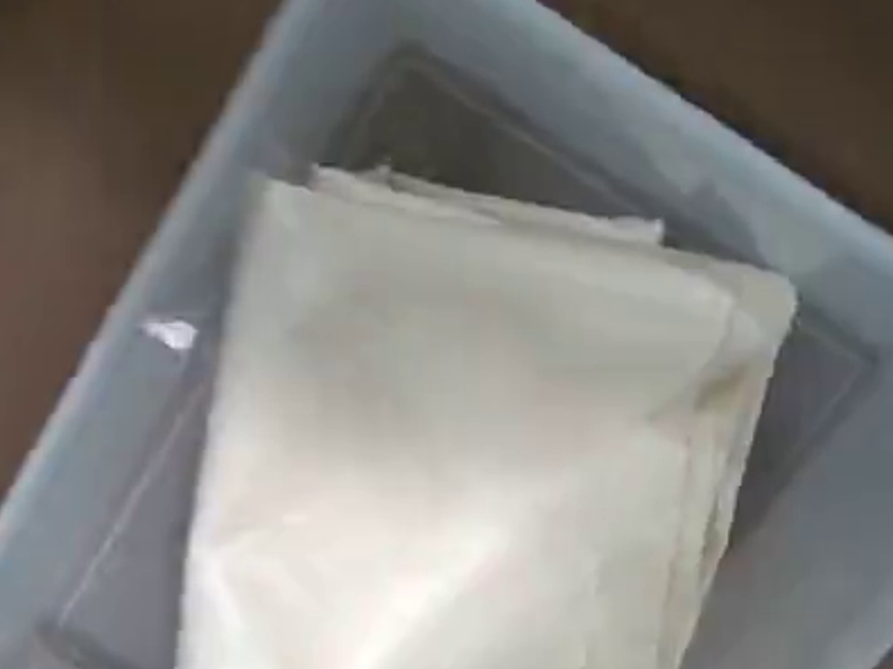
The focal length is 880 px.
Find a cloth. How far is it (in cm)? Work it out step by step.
Location: (482, 419)
Edge pixels: (204, 457), (699, 601)
Apparent span = sqrt((699 - 204)**2 + (601 - 457)**2) = 516 px
Actual span ~ 17.2 cm
Depth = focal length * actual span / apparent span = 880 * 17.2 / 516 = 29.3 cm
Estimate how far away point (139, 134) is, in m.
0.352
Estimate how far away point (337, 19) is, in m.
0.272
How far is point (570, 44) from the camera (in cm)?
23.4
